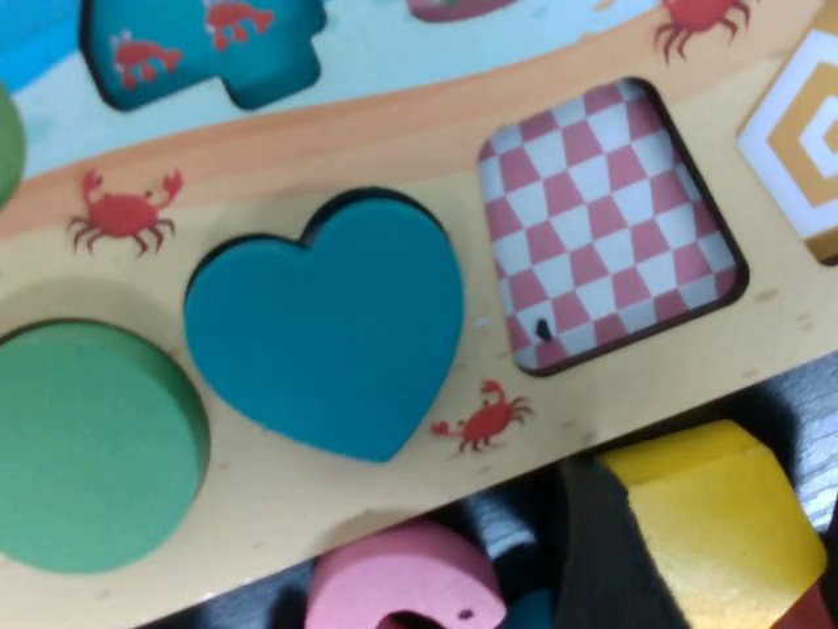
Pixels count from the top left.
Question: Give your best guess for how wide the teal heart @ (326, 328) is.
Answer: 34 mm.

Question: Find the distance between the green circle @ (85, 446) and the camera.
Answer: 106 mm.

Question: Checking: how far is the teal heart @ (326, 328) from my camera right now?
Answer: 103 mm.

